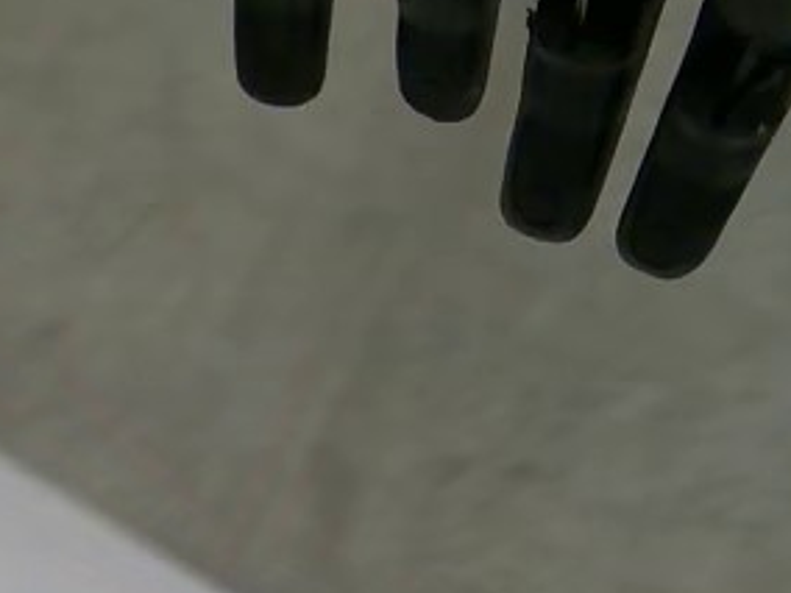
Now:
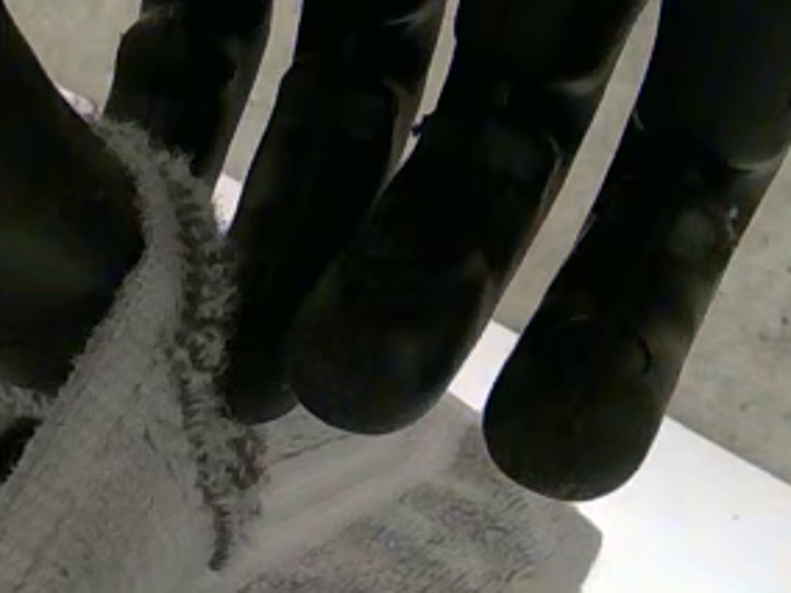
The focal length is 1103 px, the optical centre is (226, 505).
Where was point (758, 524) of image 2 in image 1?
out of view
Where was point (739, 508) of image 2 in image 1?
out of view
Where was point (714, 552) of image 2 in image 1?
out of view
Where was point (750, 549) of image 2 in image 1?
out of view
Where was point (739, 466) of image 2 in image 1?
out of view
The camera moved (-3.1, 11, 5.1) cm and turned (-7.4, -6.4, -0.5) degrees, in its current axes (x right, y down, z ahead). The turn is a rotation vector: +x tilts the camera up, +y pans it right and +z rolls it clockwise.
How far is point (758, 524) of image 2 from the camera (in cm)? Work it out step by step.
Match in image 1: out of view, so can't triangulate
Depth by eye: about 53.0 cm
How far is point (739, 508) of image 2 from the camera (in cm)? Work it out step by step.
Match in image 1: out of view, so can't triangulate
Depth by eye: about 53.9 cm
